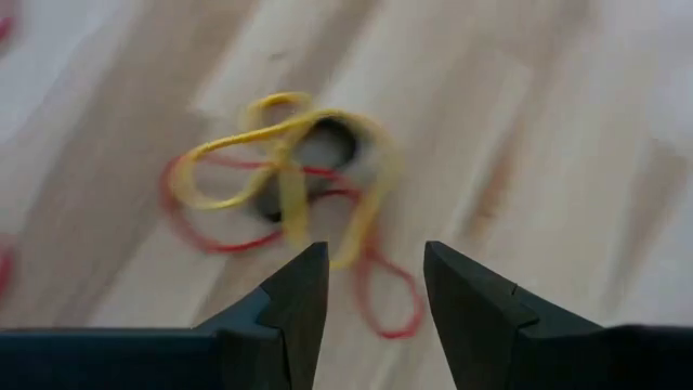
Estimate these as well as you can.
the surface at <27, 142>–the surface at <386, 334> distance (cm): 16.1
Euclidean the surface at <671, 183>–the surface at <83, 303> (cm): 31.3
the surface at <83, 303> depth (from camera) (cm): 12.9
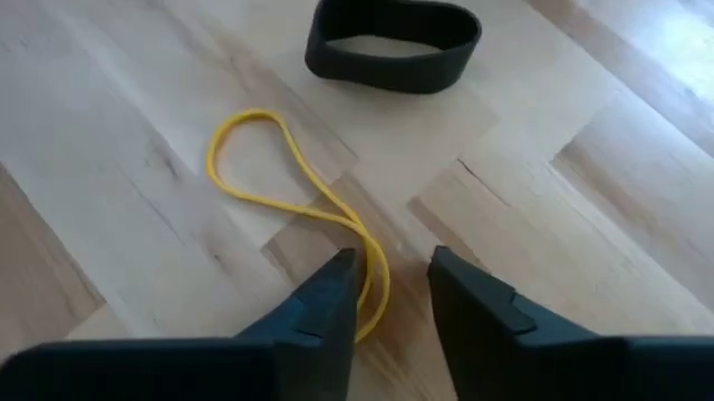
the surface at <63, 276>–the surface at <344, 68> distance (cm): 10.9
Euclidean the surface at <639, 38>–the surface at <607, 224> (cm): 7.5
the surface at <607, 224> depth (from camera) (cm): 11.8
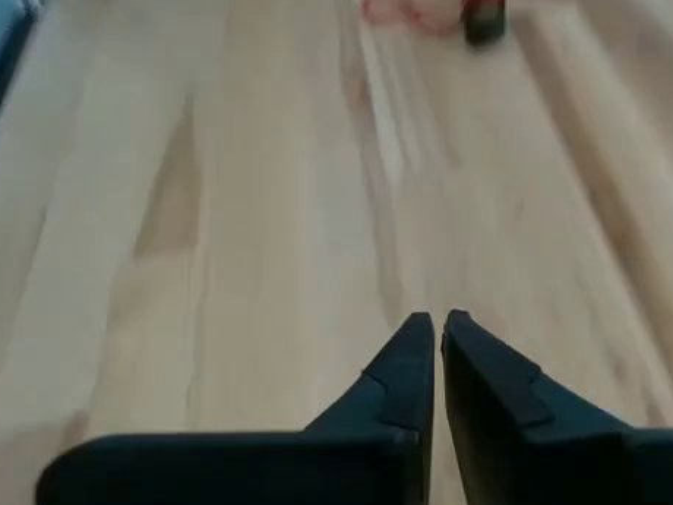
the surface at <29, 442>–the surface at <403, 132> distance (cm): 21.0
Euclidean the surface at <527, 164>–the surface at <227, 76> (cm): 18.7
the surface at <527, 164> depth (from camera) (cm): 21.8
